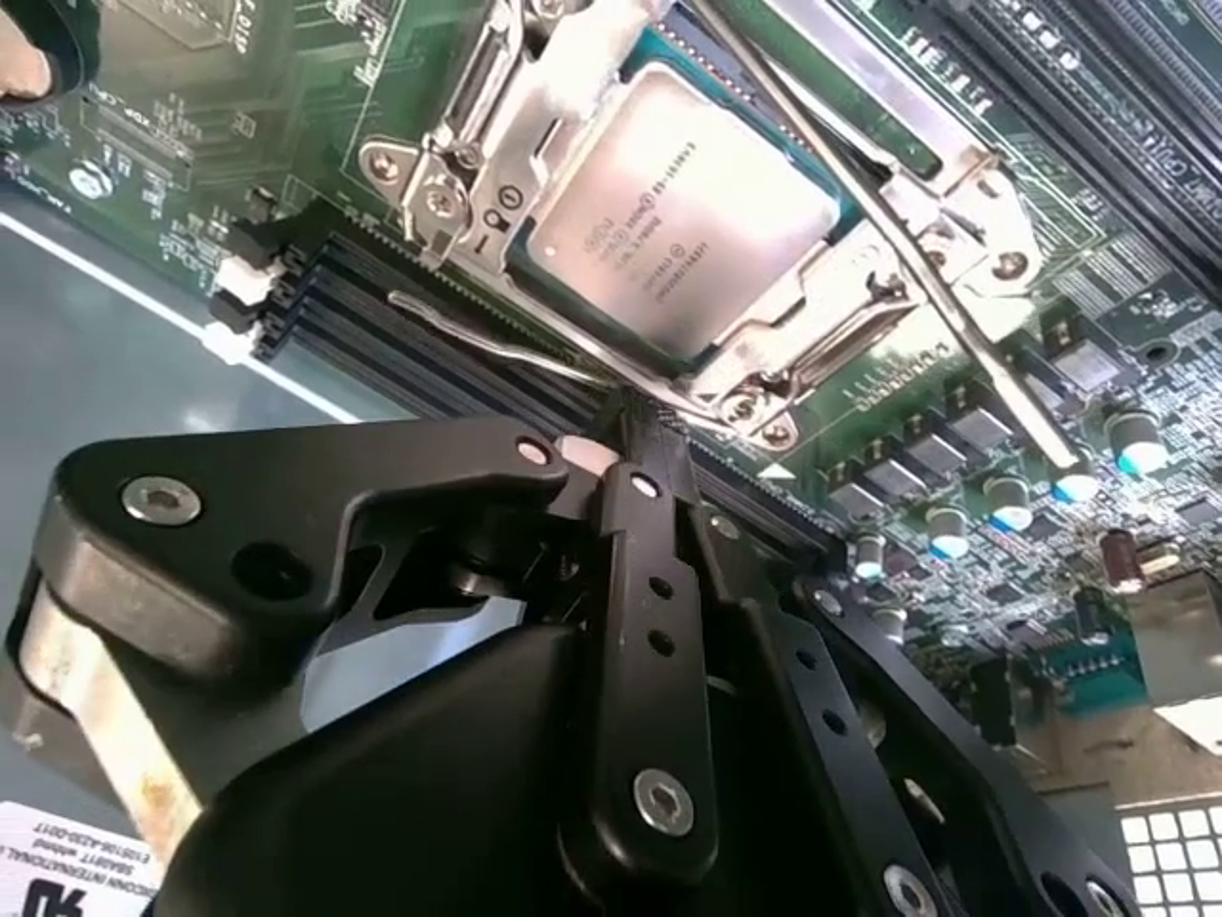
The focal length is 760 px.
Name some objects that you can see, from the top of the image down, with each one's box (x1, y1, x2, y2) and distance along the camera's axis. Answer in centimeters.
- green motherboard: [0, 0, 1222, 657], 13.8 cm
- black RAM slot: [901, 0, 1222, 298], 10.1 cm
- silver CPU processor: [361, 0, 1043, 451], 12.0 cm
- silver capacitor: [1106, 411, 1170, 478], 13.3 cm
- silver capacitor: [1050, 455, 1100, 504], 14.2 cm
- silver capacitor: [983, 476, 1033, 533], 15.2 cm
- silver capacitor: [926, 506, 970, 562], 16.3 cm
- silver capacitor: [853, 533, 886, 581], 17.6 cm
- silver capacitor: [871, 608, 907, 646], 19.7 cm

